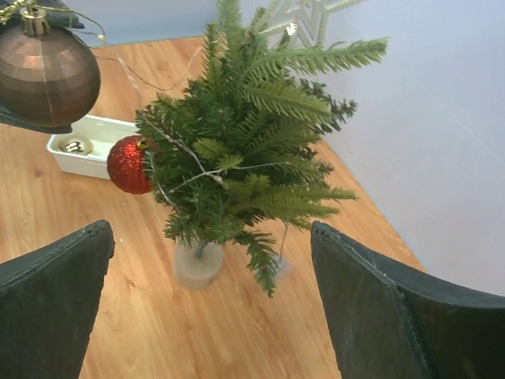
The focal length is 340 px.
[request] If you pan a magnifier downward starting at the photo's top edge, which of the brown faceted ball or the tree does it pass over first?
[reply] the brown faceted ball
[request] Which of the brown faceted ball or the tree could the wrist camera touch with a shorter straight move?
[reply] the brown faceted ball
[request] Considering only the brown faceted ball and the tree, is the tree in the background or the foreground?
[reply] the background
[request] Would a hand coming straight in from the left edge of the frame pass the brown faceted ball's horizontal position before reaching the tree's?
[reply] yes
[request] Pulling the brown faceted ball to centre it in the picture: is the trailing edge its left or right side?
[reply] left
